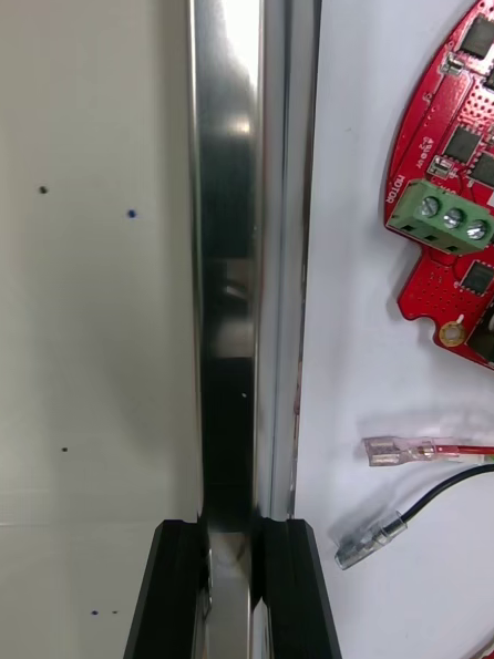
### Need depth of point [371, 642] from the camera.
Looks like 14.7 cm.

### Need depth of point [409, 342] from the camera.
Looks like 11.0 cm.

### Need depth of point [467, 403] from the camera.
Looks like 11.7 cm.

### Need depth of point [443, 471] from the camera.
Looks like 12.4 cm.

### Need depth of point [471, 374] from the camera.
Looks like 11.4 cm.

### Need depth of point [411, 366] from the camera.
Looks like 11.2 cm.

